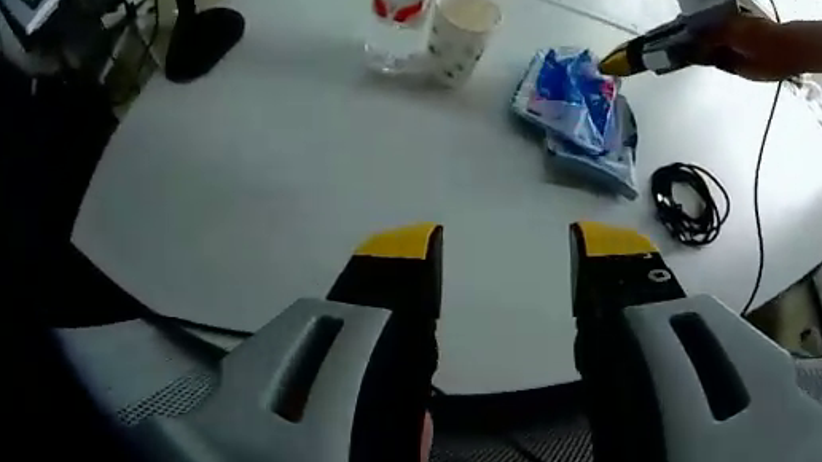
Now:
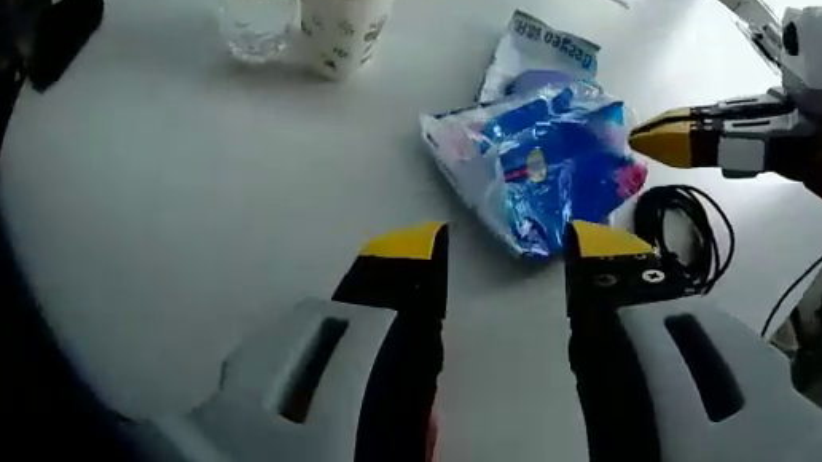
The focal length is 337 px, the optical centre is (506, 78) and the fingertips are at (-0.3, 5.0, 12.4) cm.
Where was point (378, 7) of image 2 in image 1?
[488, 38]
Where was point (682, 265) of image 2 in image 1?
[690, 217]
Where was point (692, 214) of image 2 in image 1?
[695, 186]
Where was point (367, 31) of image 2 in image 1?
[477, 54]
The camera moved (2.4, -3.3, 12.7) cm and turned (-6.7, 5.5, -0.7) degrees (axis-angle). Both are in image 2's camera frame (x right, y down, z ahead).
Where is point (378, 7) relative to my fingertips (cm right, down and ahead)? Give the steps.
In image 1: (488, 38)
Lens distortion: too large to triangulate
Depth ≈ 17.4 cm
Right of the camera ≈ -7.1 cm
Down from the camera ≈ -3.9 cm
From the fingertips = (right, down, depth) - fingertips = (-7.1, -3.9, 17.4) - (-0.3, 5.0, 12.4) = (-6.8, -8.9, 5.0) cm
Between the fingers? no
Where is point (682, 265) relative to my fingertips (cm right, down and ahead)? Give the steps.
In image 1: (690, 217)
Lens distortion: too large to triangulate
Depth ≈ 20.5 cm
Right of the camera ≈ 13.6 cm
Down from the camera ≈ 14.5 cm
From the fingertips = (right, down, depth) - fingertips = (13.6, 14.5, 20.5) - (-0.3, 5.0, 12.4) = (13.9, 9.5, 8.1) cm
Between the fingers? no
